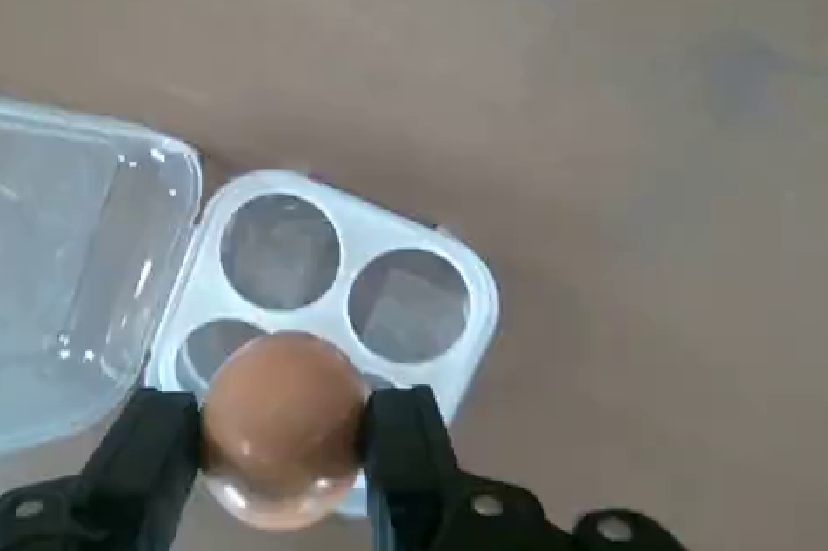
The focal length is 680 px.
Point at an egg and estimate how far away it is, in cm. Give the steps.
Location: (284, 400)
Edges: (284, 332), (284, 529)
Size in pixels = 529 − 332 = 197 px
Physical size ≈ 3.7 cm
Depth = focal length × physical size / size in pixels = 680 × 3.7 / 197 = 12.8 cm
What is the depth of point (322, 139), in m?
0.25
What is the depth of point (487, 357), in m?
0.26
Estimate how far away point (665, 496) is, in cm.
26.3
